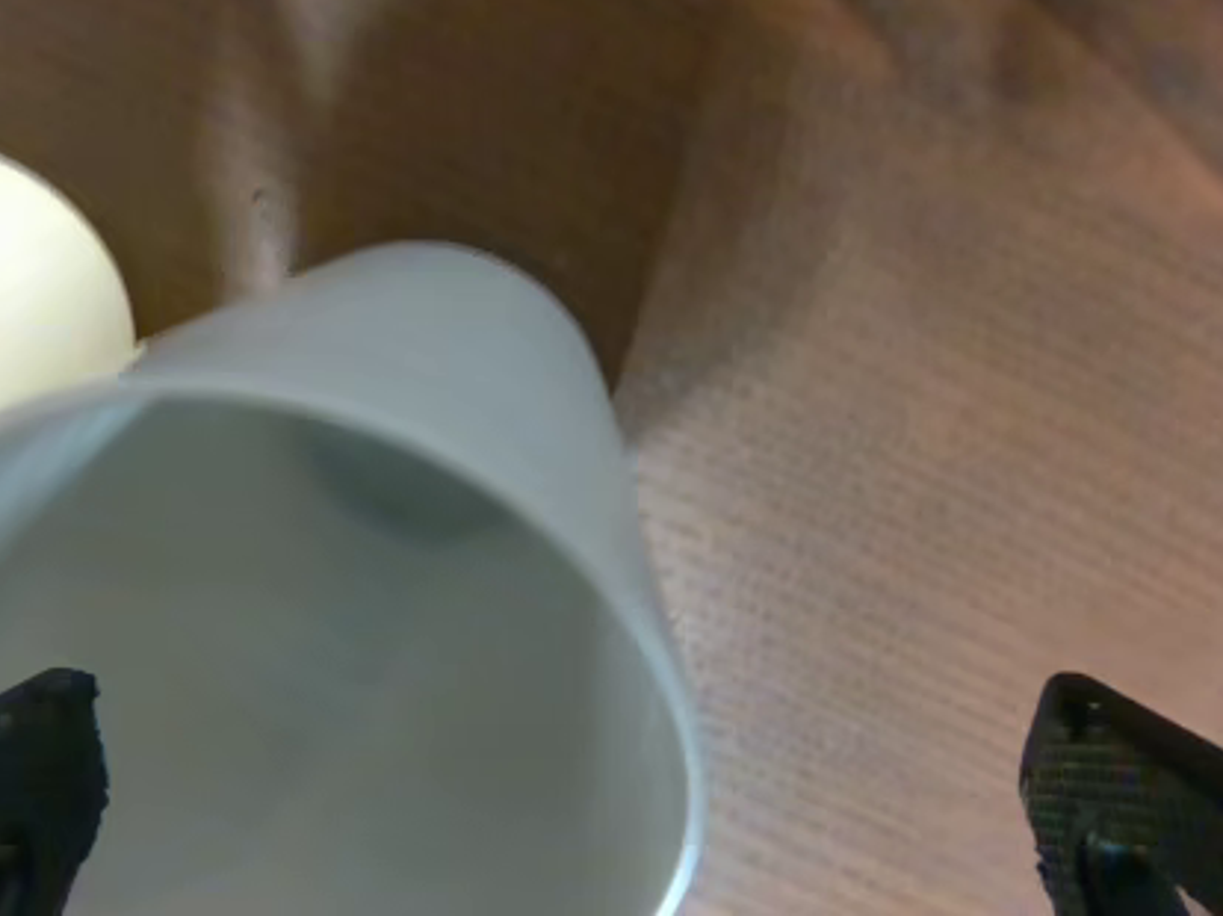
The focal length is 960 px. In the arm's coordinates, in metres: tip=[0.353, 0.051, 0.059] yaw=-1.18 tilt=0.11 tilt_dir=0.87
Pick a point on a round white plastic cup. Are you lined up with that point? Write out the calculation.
Round white plastic cup: at (302, 530)
Where the gripper would land: (568, 434)
Error right in the picture ≈ -0.042 m
Error up in the picture ≈ -0.012 m
Picture right, in the arm's axes = (cos(yaw), sin(yaw)) = (cos(-1.18), sin(-1.18)) = (0.381, -0.925)
Picture up, in the arm's axes = (-sin(yaw), cos(yaw)) = (0.925, 0.381)
Move = error right * picture right + error up * picture up = -0.042 * (0.381, -0.925) + (-0.012) * (0.925, 0.381) = (-0.027, 0.034) m
New position = tip + move = (0.353, 0.051) + (-0.027, 0.034) = (0.326, 0.085) m
Distance to move = sqrt((-0.027)^2 + 0.034^2) = 0.043 m
Lined up (within 0.02 m)? 0.043 >= 0.02, so no
